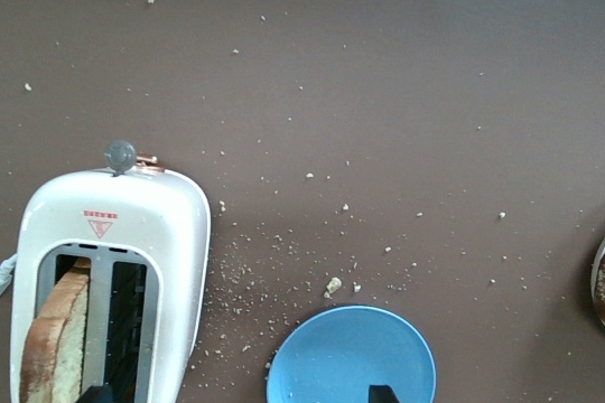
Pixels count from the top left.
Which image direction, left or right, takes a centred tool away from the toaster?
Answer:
right
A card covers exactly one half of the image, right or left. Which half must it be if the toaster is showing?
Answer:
right
